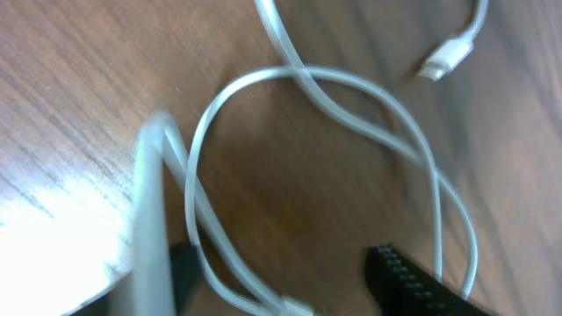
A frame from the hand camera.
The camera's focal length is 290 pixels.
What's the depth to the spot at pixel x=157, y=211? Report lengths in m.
It's about 0.095 metres away.
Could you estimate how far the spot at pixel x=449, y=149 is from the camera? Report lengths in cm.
Somewhere near 12.8 centimetres.
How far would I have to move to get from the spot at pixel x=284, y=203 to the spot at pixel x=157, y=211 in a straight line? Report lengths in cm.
Close to 4.4 centimetres.
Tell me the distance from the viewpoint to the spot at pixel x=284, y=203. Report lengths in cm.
It's 10.8 centimetres away.
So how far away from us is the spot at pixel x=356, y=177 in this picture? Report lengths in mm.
The spot at pixel x=356, y=177 sits about 116 millimetres away.
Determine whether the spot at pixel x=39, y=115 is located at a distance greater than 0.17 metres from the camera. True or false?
false
